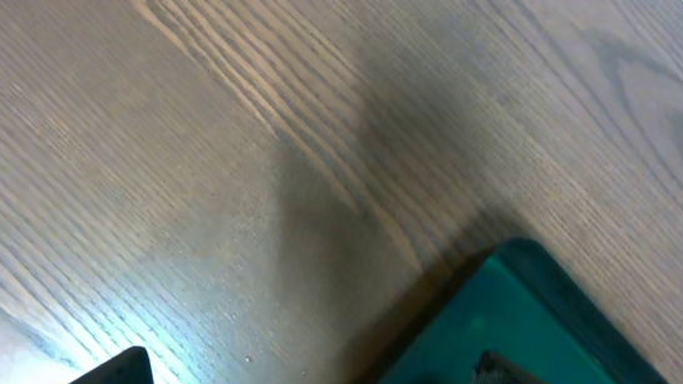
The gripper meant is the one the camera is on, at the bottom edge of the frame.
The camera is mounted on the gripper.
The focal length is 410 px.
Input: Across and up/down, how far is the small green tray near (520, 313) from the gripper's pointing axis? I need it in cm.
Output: Right: 14.6 cm, then down: 10.8 cm
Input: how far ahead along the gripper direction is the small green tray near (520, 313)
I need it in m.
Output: Approximately 0.159 m
